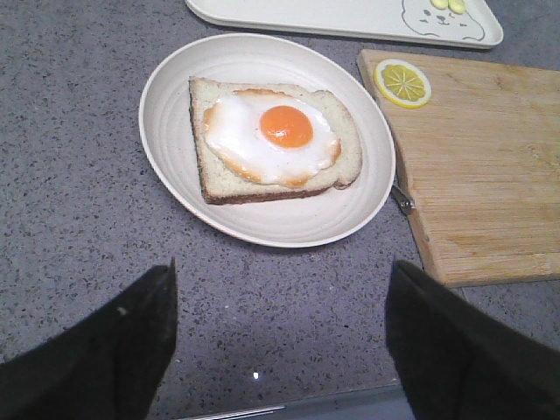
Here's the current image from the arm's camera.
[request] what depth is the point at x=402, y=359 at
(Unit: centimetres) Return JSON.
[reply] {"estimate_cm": 9.9}
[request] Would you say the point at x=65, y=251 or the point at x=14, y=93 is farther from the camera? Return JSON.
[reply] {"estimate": "point at x=14, y=93"}
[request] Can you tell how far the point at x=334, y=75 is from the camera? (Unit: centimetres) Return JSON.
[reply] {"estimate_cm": 37.7}
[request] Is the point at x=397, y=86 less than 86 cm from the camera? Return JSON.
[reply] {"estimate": true}
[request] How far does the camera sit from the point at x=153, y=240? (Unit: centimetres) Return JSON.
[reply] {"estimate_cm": 27.9}
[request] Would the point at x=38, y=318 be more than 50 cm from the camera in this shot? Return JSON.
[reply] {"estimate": false}
